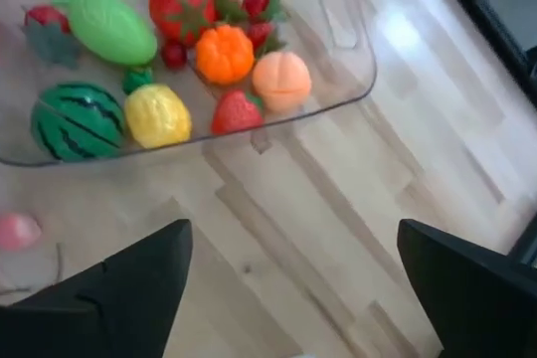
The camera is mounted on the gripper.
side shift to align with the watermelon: left by 6 in
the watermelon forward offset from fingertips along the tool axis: 5 in
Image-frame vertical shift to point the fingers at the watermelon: up
